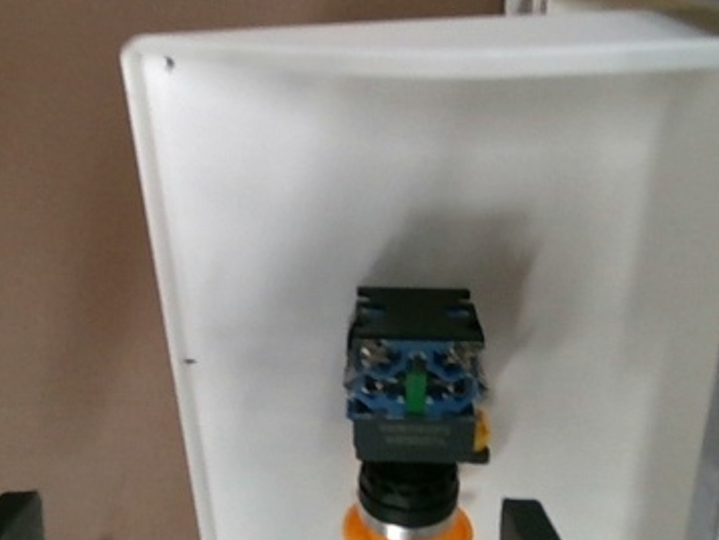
Q: What is the true 3D distance from the spot at (103, 19) to the spot at (278, 73) (centimeters)?
A: 25.1 cm
Q: Assess if the spot at (352, 263) is at a larger distance from the camera than the spot at (103, 19). (Y/N)
A: N
Q: If I'm looking through this camera, how far away is the spot at (406, 366) (centimeters)?
A: 20.3 cm
Q: What distance is the spot at (278, 73) from the camera at (centimeters)?
A: 18.3 cm
Q: If you measured straight from the spot at (392, 398) to the spot at (362, 91) with a ruler, what would you get (centimeters)?
A: 7.9 cm
Q: Is the spot at (579, 406) or the spot at (362, 91) the nearer one?
A: the spot at (362, 91)
Q: The spot at (406, 366) is how far from the spot at (352, 263) (centimeters)?
A: 3.2 cm
Q: Let me know whether the spot at (392, 398) is farther from the camera than 10 cm. (Y/N)
A: Y
